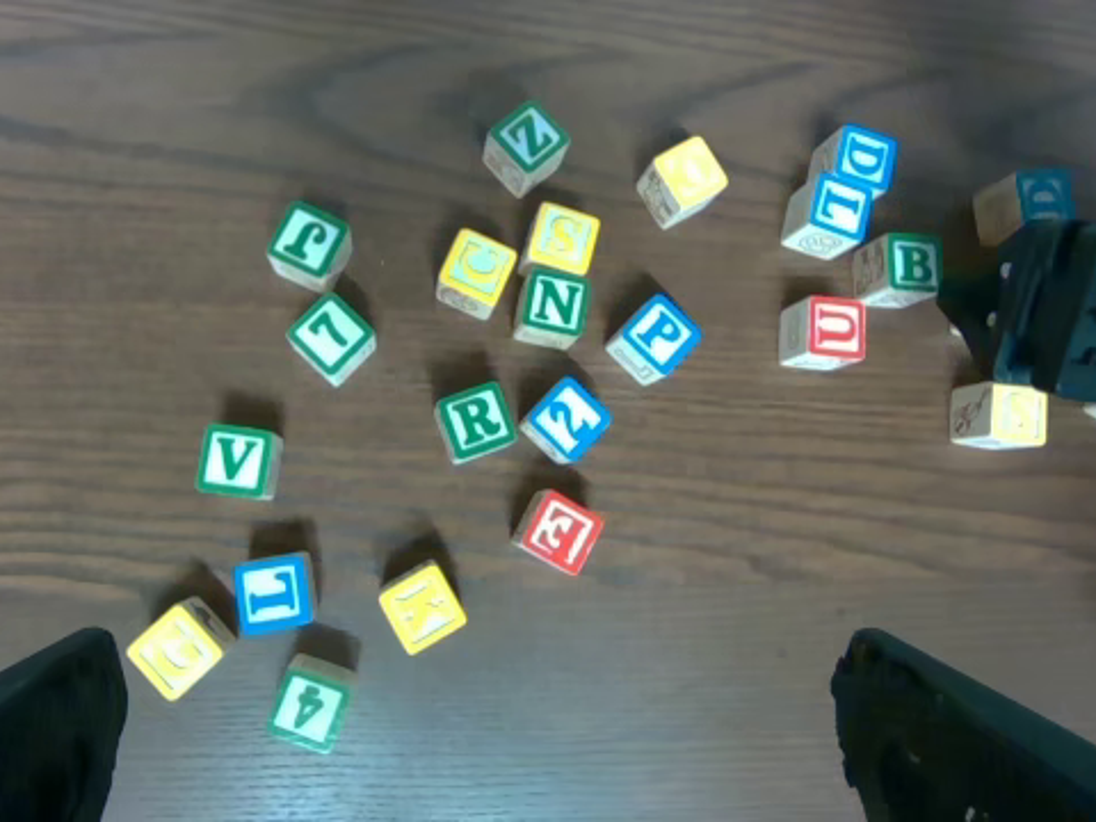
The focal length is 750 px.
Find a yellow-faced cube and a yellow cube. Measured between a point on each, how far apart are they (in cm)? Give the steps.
Yellow-faced cube: at (181, 647), depth: about 31.8 cm
Yellow cube: at (418, 601), depth: about 33.0 cm
Gap across the image: about 10.3 cm
Depth gap = 33.0 - 31.8 = 1.2 cm
Distance = sqrt(gap across the image^2 + depth gap^2) = sqrt(10.3^2 + 1.2^2) = 10.4 cm
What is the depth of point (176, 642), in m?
0.318
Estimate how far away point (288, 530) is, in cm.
35.8
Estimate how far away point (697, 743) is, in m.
0.364
